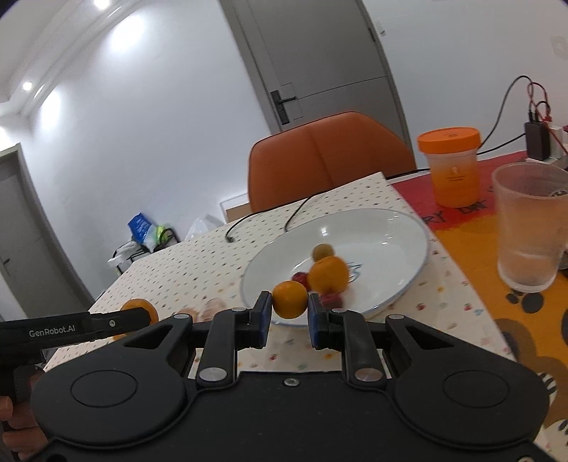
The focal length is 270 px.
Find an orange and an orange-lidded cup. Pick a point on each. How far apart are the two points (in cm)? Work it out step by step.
Orange: at (288, 295), depth ~ 12.7 cm
Orange-lidded cup: at (450, 150), depth ~ 30.2 cm
Offset in the image plane ~ 26.2 cm
Depth offset = 30.2 - 12.7 = 17.5 cm
Total distance = sqrt(offset in the image plane**2 + depth offset**2) = sqrt(26.2**2 + 17.5**2) = 31.5 cm
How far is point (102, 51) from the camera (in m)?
1.373
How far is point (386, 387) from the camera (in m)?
0.052
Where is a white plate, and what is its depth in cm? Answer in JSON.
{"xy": [383, 246], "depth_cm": 30.9}
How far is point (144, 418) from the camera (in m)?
0.037
